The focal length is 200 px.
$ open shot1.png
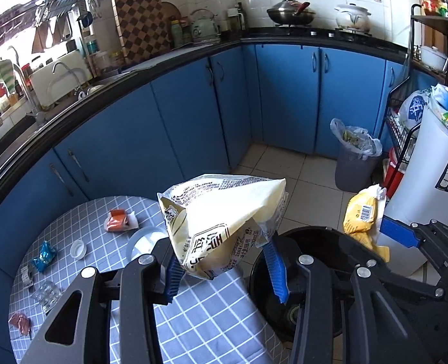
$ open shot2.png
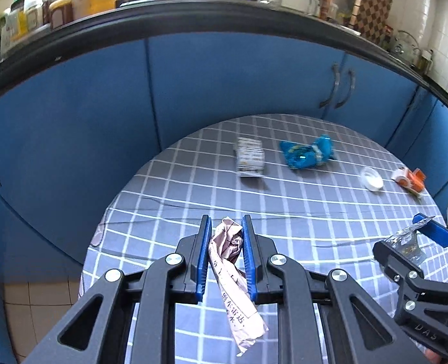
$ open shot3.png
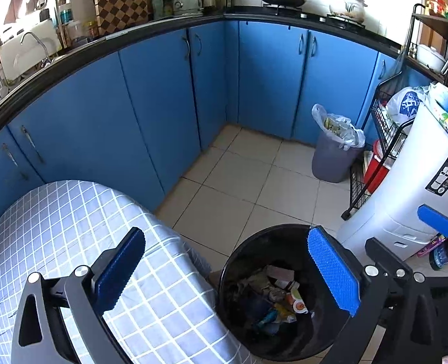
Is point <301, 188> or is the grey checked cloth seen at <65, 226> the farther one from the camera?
Point <301, 188>, I'd say.
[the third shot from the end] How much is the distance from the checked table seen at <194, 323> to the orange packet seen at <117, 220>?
Looks like 20.5 cm.
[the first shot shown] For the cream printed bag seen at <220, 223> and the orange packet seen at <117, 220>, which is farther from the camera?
The farther one is the orange packet.
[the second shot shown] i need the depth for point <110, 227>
17.5 cm, roughly.
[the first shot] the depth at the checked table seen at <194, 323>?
Close to 20.1 cm.
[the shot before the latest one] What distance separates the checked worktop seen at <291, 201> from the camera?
Depth: 21.4 cm.
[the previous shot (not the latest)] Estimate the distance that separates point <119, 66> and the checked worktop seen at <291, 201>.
Best guess: 25.5 cm.
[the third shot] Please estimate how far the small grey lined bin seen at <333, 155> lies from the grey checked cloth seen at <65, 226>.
Somewhere around 103.9 cm.
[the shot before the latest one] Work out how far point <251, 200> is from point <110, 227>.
My estimate is 15.1 cm.
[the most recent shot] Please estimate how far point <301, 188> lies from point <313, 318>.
Best guess: 75.1 cm.
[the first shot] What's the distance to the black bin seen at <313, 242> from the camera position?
36.5 cm, roughly.
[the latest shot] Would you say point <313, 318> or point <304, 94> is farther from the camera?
It's point <304, 94>.
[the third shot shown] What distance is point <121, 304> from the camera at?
16.8 cm from the camera.
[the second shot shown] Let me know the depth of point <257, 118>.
That's 30.9 cm.
